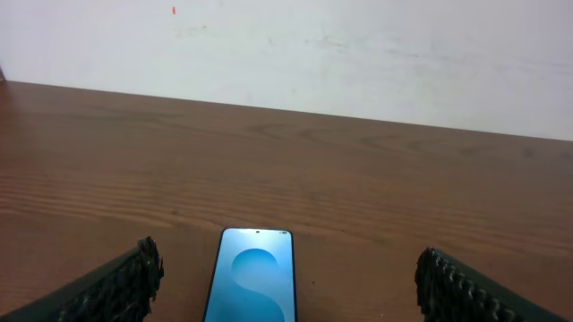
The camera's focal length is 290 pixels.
fingertips to the phone - left by 3.1 centimetres / down by 13.9 centimetres / forward by 10.0 centimetres
